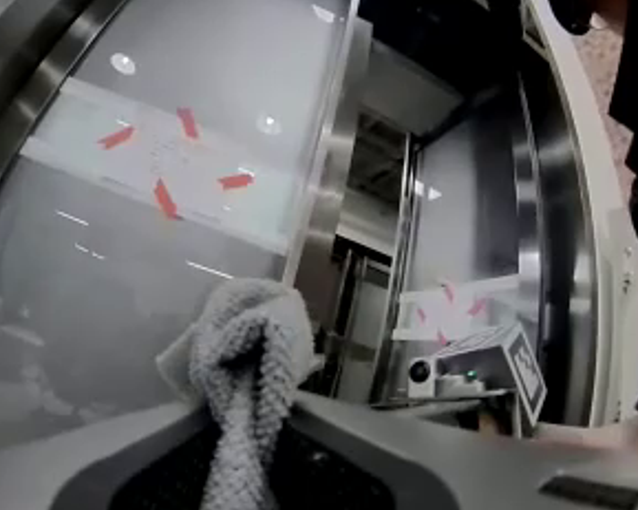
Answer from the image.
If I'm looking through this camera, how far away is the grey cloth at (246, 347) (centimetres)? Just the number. 9.8
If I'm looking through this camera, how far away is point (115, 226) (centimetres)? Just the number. 56.7
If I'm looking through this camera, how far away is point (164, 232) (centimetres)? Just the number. 61.0
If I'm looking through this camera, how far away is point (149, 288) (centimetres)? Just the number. 57.7
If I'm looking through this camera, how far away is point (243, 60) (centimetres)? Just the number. 76.9
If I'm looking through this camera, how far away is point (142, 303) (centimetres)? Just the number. 56.7
